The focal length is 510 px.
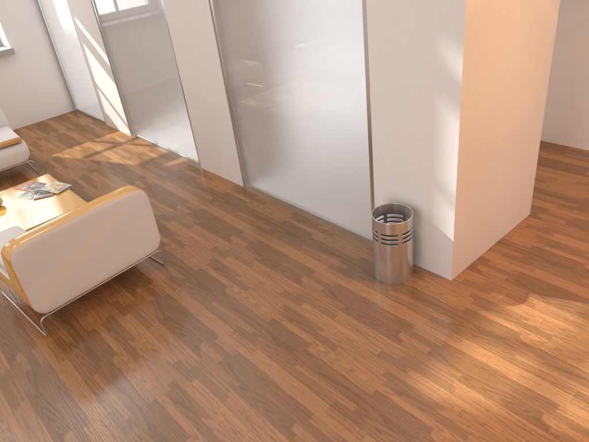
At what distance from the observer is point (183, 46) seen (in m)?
4.35

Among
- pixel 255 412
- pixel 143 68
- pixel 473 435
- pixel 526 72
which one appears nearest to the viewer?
pixel 473 435

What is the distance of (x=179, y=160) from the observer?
17.4 feet

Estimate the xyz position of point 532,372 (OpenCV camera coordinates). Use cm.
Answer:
(117, 75, 251)

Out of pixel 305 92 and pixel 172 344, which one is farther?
pixel 305 92

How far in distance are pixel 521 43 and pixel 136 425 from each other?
9.37 feet

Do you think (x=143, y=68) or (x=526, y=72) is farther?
(x=143, y=68)

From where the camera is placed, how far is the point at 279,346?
2867 mm

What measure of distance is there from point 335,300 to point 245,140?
5.79ft

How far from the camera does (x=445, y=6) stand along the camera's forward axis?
2.43 m

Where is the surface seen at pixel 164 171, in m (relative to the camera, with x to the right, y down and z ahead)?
(-1.31, -0.50, 5.12)

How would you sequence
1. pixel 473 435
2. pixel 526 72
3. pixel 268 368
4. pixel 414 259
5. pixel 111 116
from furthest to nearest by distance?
1. pixel 111 116
2. pixel 414 259
3. pixel 526 72
4. pixel 268 368
5. pixel 473 435

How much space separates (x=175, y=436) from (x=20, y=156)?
403 centimetres

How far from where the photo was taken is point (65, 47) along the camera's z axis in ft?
21.5

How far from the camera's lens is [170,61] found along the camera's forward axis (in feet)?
15.4

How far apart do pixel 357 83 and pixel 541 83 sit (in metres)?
1.14

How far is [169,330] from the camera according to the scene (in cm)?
308

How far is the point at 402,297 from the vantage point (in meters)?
3.09

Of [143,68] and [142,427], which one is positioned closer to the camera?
[142,427]

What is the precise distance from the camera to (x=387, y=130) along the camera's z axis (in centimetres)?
303

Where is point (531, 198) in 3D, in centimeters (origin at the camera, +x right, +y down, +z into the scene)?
(168, -16, 363)

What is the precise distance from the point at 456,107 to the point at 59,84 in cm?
622

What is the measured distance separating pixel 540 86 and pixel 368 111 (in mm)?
1085
